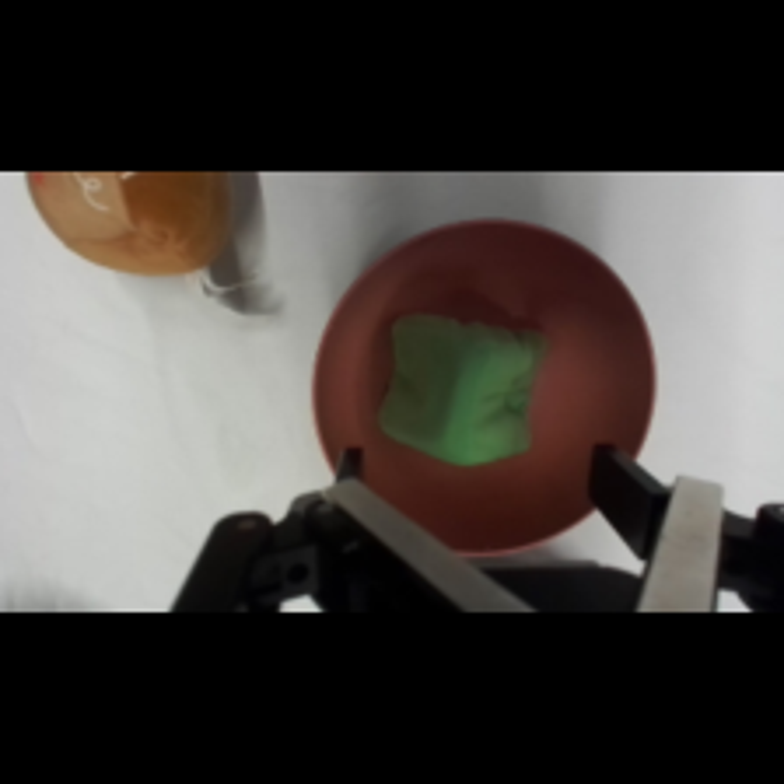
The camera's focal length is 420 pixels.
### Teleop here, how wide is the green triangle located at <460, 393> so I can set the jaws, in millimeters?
78 millimeters

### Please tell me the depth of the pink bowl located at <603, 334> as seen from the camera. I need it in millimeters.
225 millimeters

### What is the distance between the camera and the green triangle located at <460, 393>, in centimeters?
21.8 centimeters

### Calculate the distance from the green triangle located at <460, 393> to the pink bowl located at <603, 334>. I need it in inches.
3.3 inches

